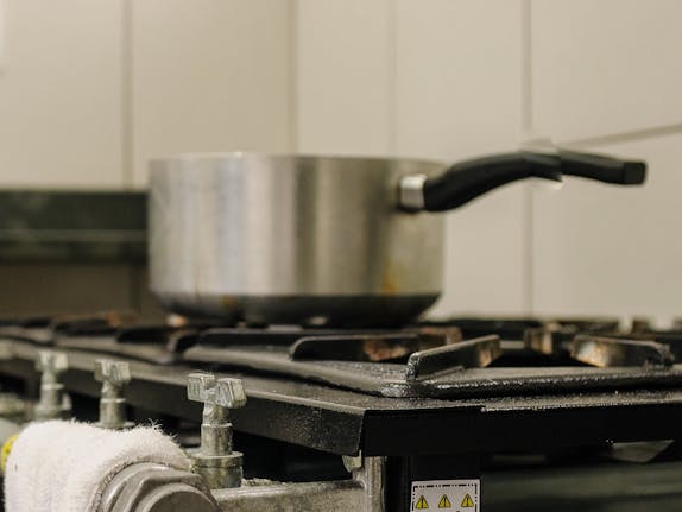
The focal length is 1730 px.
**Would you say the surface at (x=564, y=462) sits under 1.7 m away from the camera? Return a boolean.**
True

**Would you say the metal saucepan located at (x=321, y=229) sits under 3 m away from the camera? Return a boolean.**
True

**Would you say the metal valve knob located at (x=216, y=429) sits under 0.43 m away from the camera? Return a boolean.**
False

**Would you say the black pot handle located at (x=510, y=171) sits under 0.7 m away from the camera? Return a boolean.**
False

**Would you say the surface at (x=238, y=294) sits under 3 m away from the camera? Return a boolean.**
True

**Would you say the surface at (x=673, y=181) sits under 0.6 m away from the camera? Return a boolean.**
False

